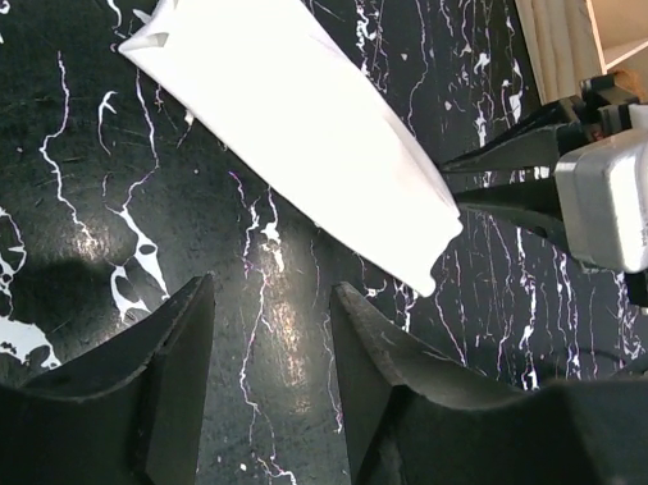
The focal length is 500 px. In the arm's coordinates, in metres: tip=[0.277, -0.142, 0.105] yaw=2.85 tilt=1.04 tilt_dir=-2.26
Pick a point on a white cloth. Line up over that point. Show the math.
White cloth: at (232, 44)
Where the gripper would land: (162, 277)
Gap right in the picture: about 0.032 m
Gap up in the picture: about 0.116 m
Picture right, in the arm's axes = (cos(yaw), sin(yaw)) = (cos(2.85), sin(2.85)) = (-0.958, 0.287)
Picture up, in the arm's axes = (-sin(yaw), cos(yaw)) = (-0.287, -0.958)
Move = gap right * picture right + gap up * picture up = 0.032 * (-0.958, 0.287) + 0.116 * (-0.287, -0.958) = (-0.064, -0.102) m
Target = tip + move = (0.277, -0.142) + (-0.064, -0.102) = (0.213, -0.244) m
Length of the move = sqrt((-0.064)^2 + (-0.102)^2) = 0.120 m
Lined up before the move (within 0.02 m)? 0.120 >= 0.02, so no
